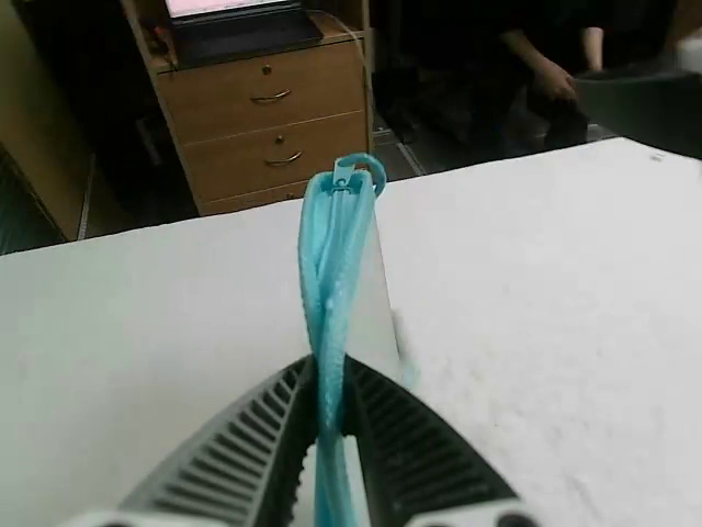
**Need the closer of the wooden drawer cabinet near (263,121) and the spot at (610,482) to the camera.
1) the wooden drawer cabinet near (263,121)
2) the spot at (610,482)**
2)

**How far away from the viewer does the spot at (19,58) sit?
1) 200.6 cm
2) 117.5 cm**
2)

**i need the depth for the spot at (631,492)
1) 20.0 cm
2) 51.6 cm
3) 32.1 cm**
3)

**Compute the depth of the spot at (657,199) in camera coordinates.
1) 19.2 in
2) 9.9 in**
1)

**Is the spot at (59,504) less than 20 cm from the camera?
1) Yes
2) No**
2)

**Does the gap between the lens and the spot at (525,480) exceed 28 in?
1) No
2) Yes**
1)

